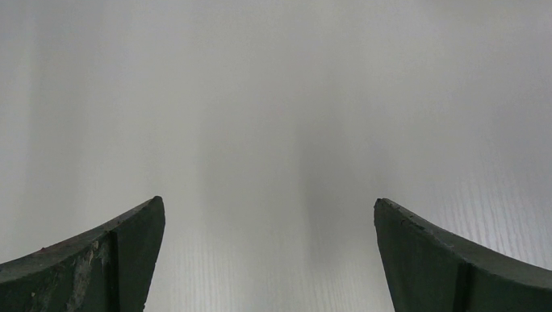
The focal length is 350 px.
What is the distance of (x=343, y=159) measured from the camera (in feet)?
0.888

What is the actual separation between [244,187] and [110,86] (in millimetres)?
195

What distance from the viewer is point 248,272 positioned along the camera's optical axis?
280 mm

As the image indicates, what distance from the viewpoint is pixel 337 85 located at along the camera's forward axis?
0.283m

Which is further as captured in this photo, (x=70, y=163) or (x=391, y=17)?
(x=70, y=163)

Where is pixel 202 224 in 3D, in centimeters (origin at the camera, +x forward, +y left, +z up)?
(30.2, 6.4, -5.9)

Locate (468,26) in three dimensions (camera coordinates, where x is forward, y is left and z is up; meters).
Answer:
(0.256, -0.143, 0.096)

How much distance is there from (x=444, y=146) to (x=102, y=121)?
1.063 ft

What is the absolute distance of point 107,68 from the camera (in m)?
0.376

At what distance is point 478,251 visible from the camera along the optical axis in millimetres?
90

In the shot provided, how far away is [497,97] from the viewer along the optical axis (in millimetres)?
241

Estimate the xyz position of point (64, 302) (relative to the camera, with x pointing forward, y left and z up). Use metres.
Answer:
(0.078, 0.047, -0.033)

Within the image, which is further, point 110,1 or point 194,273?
point 110,1

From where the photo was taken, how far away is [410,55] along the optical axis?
0.267m

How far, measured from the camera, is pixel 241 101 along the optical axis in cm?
31.1

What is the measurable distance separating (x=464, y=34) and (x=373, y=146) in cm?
10.7

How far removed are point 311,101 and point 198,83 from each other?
0.113 m

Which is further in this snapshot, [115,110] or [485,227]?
[115,110]

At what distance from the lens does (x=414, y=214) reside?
0.401 feet

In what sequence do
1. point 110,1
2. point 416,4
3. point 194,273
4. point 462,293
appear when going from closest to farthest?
point 462,293, point 416,4, point 194,273, point 110,1

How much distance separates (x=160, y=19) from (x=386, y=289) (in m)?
0.330

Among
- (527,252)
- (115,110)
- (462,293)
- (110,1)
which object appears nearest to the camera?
(462,293)

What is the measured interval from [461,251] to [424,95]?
19.3cm
